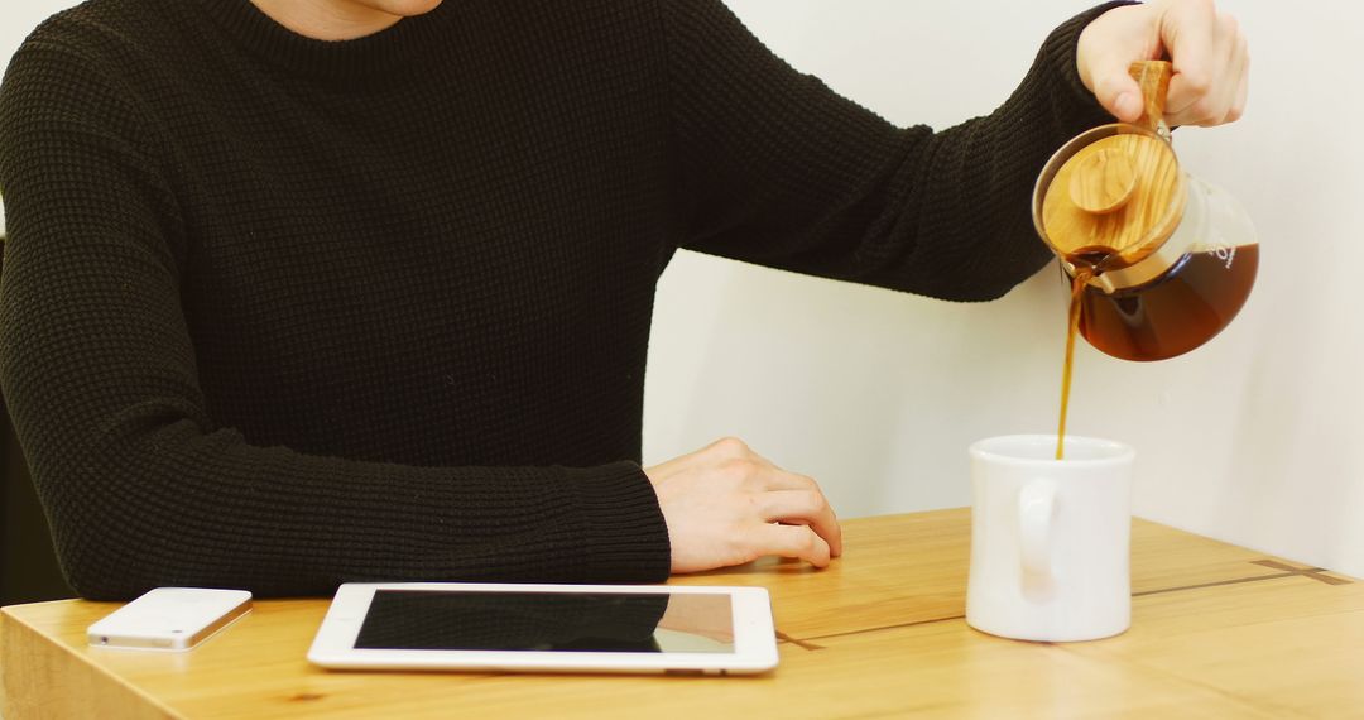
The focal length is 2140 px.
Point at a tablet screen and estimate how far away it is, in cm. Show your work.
Pixel: (548, 622)
Edges: (365, 619), (731, 622)
Span in pixels = √((731 − 365)² + (622 − 619)²) = 366 px
Physical span ≈ 19.3 cm
Depth = focal length × physical span / span in pixels = 2140 × 19.3 / 366 = 112.8 cm
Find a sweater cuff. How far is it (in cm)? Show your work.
Pixel: (620, 526)
Edges: (600, 465), (642, 581)
Span in pixels = √((642 − 600)² + (581 − 465)²) = 123 px
Physical span ≈ 7.2 cm
Depth = focal length × physical span / span in pixels = 2140 × 7.2 / 123 = 125.3 cm
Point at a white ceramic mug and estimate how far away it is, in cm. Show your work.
Pixel: (1051, 538)
Edges: (1047, 639), (1051, 435)
Span in pixels = √((1051 − 1047)² + (639 − 435)²) = 204 px
Physical span ≈ 10.8 cm
Depth = focal length × physical span / span in pixels = 2140 × 10.8 / 204 = 113.3 cm
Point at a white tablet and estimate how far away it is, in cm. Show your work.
Pixel: (546, 628)
Edges: (321, 628), (771, 628)
Span in pixels = 771 − 321 = 450 px
Physical span ≈ 23.5 cm
Depth = focal length × physical span / span in pixels = 2140 × 23.5 / 450 = 111.8 cm
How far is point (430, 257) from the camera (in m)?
1.509
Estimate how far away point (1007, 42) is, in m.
1.594
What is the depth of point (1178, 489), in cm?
144.7
